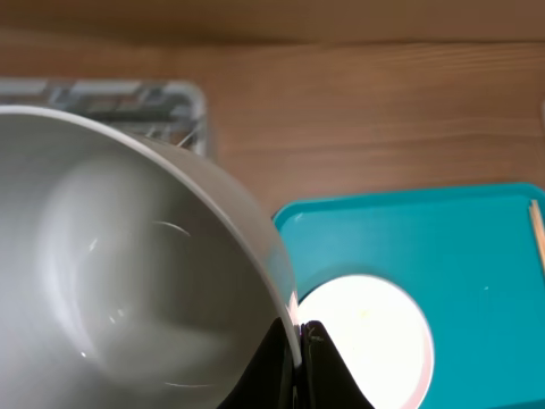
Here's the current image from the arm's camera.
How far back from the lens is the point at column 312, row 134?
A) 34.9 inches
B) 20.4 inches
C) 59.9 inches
B) 20.4 inches
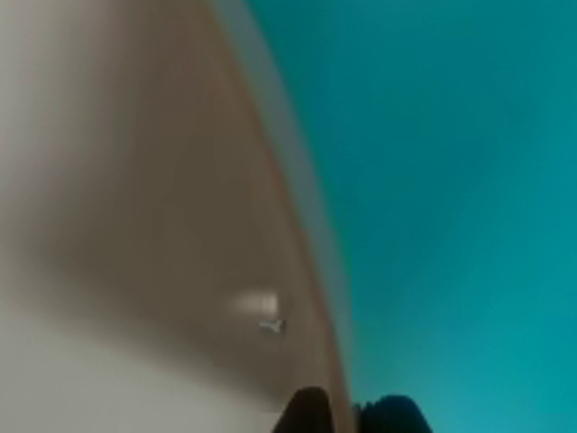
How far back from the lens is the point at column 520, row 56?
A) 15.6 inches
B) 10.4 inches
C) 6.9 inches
B) 10.4 inches
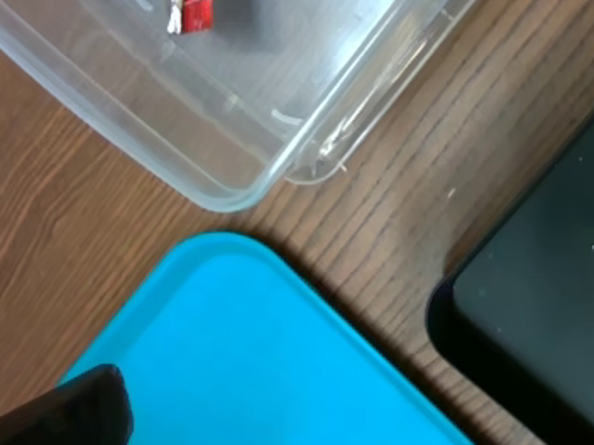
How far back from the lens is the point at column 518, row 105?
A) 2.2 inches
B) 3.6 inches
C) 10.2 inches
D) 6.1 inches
C) 10.2 inches
